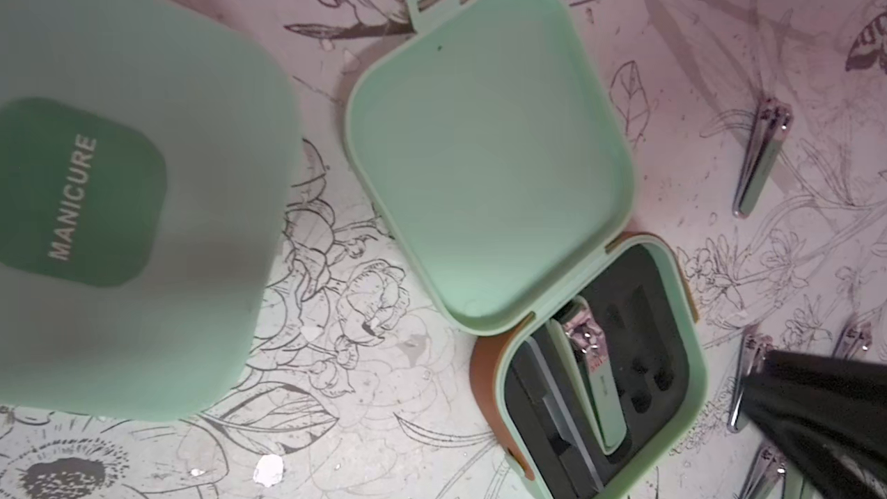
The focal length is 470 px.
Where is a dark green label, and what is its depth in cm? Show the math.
Position in the image: (72, 176)
Opposite edges: (47, 274), (88, 113)
Size in the image = √((88 - 47)² + (274 - 113)²) = 166 px
Real size ≈ 4.0 cm
Distance from the camera = focal length × real size / size in the image = 470 × 4.0 / 166 = 11.3 cm
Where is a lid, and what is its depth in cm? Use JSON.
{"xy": [490, 159], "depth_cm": 19.1}
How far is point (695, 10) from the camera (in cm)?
21.9
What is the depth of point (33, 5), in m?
0.110
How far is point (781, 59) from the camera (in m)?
0.246
